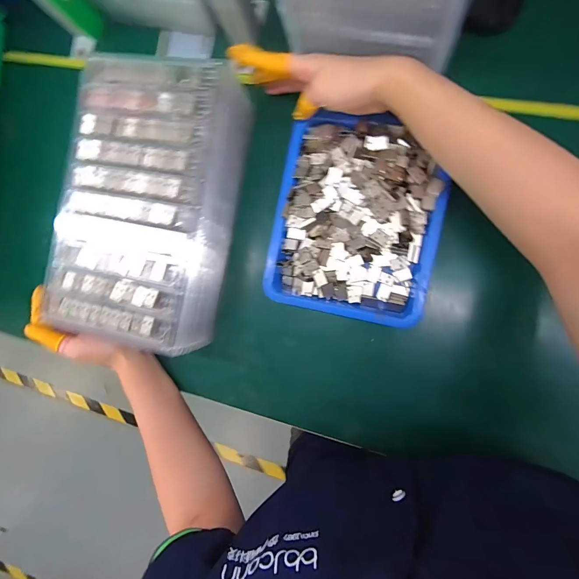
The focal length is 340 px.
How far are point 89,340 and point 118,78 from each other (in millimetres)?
281

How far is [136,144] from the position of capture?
0.354 meters

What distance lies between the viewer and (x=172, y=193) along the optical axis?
34.5 cm

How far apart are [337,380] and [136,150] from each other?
0.329 m

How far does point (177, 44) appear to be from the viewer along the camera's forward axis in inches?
17.50

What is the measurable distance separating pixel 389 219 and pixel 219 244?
19.1 centimetres

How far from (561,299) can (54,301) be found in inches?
18.64

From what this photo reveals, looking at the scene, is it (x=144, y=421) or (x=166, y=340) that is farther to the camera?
(x=144, y=421)

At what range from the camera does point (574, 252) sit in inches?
9.63

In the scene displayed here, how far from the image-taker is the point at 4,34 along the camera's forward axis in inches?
19.25

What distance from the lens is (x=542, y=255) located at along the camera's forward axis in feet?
0.874

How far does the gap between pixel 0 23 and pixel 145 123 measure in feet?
1.152

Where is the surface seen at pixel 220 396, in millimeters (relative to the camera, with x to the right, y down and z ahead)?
(-85, 132, 423)

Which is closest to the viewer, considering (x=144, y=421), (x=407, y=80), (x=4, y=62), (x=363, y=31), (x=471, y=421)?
(x=407, y=80)

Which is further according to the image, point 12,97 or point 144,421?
point 12,97

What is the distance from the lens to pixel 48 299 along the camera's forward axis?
37.3 cm

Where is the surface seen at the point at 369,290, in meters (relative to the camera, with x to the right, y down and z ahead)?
(0.088, 0.001, 0.378)

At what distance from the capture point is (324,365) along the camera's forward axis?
396 mm

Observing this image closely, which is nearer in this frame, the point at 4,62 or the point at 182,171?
the point at 182,171

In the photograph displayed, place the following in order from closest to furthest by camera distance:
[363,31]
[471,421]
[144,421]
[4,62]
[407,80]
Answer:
[407,80] < [363,31] < [471,421] < [144,421] < [4,62]

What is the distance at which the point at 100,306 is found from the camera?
35.7 centimetres

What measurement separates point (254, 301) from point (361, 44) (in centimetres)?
29.0

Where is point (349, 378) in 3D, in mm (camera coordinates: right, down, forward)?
(68, 101, 389)
